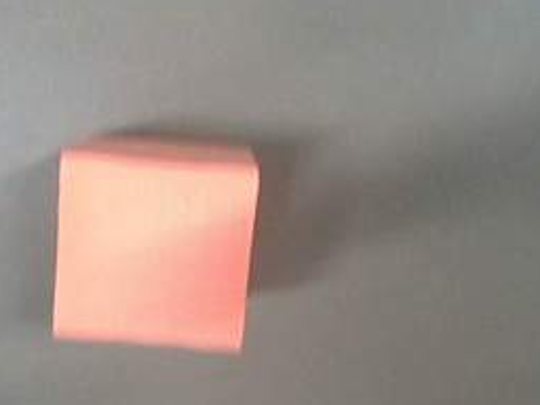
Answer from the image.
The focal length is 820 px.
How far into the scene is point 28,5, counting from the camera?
11.8 inches
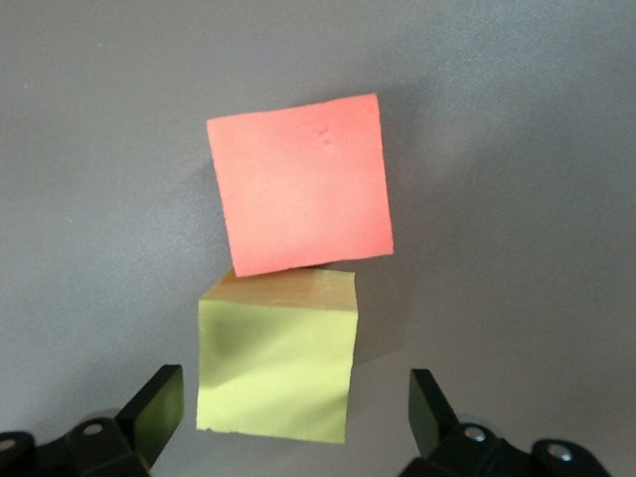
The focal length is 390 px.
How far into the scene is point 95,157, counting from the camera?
8.0 inches
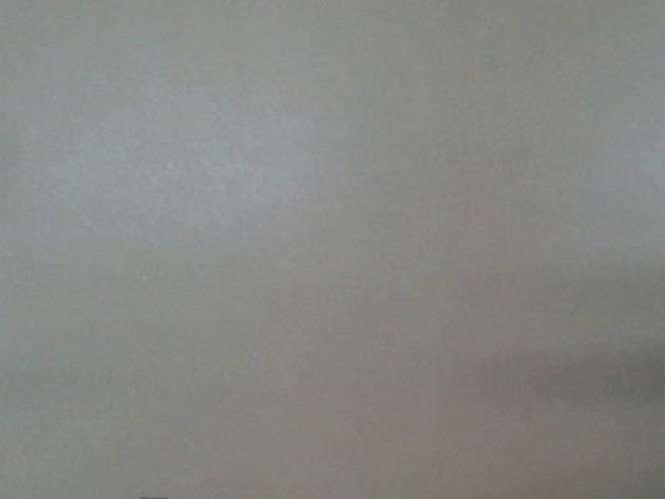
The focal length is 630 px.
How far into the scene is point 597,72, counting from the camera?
21.7 inches
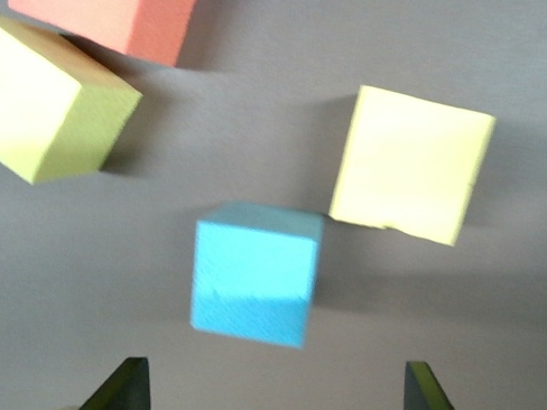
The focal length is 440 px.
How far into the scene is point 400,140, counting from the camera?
7.7 inches
